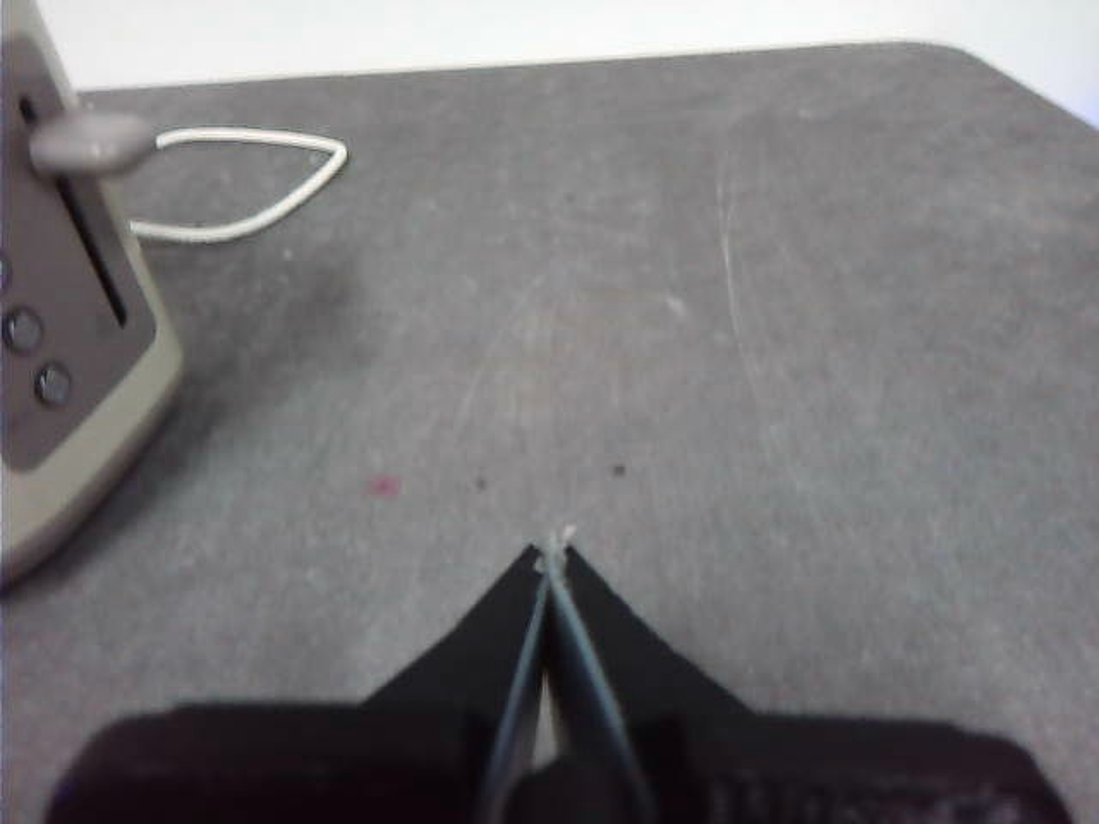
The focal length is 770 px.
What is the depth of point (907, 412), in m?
0.315
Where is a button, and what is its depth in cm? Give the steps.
Pixel: (21, 325)
Edge pixels: (23, 308), (23, 352)
Size in pixels = 352 - 308 = 44 px
True size ≈ 1.3 cm
Depth = focal length * true size / size in pixels = 770 * 1.3 / 44 = 22.8 cm
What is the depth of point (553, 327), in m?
0.370
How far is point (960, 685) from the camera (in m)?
0.224
